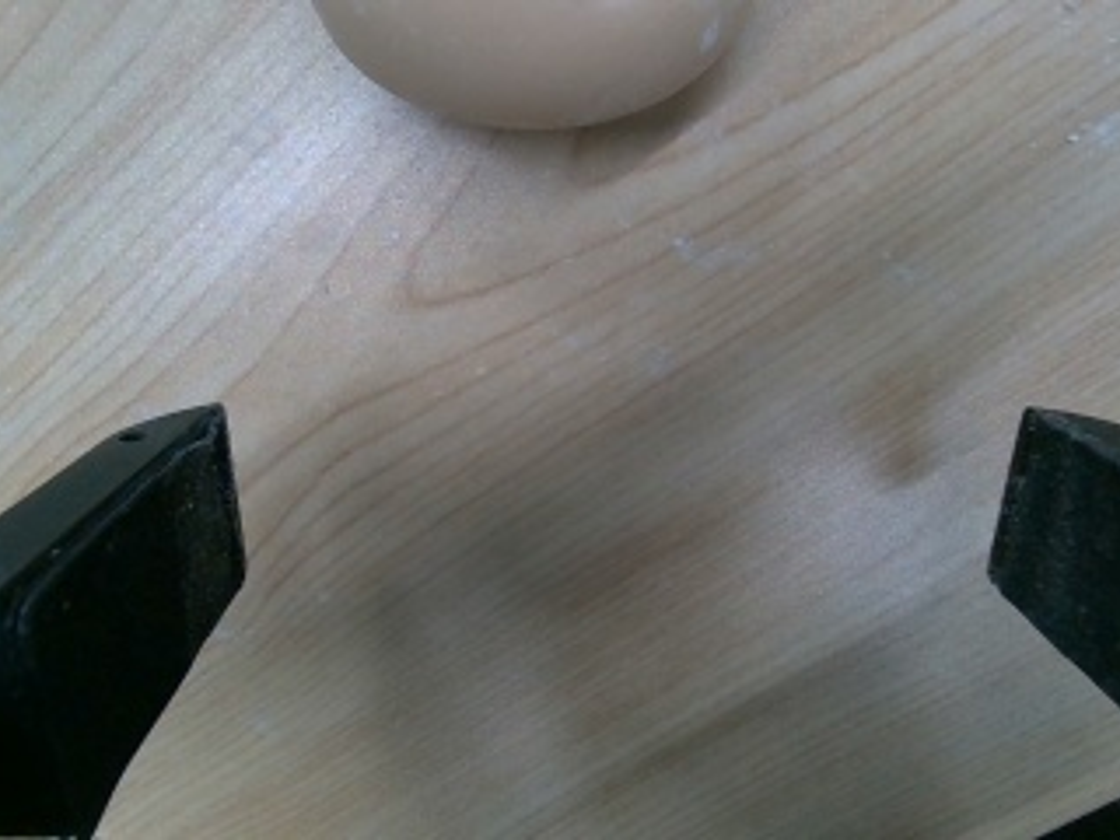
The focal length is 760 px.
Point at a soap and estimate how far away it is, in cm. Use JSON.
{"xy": [537, 54], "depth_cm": 7.8}
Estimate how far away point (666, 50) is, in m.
0.080
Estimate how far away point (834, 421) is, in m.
0.107
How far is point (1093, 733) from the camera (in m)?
0.116
